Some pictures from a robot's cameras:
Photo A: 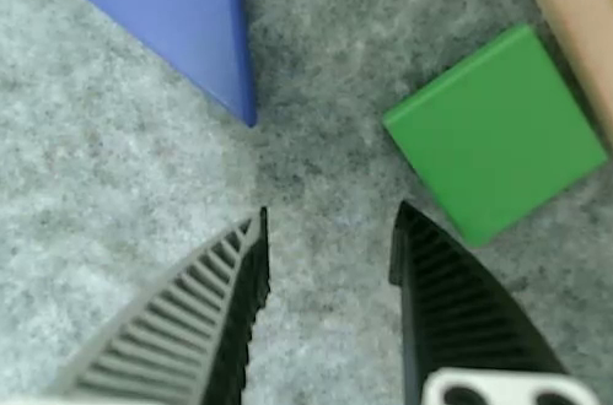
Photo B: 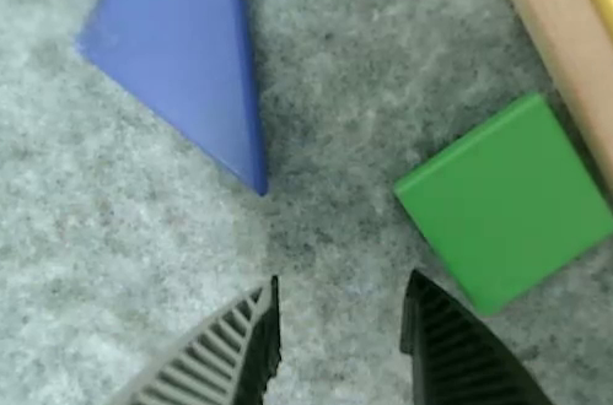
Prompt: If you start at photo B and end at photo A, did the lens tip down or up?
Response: down

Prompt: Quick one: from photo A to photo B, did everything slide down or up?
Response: down

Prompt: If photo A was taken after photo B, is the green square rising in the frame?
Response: yes

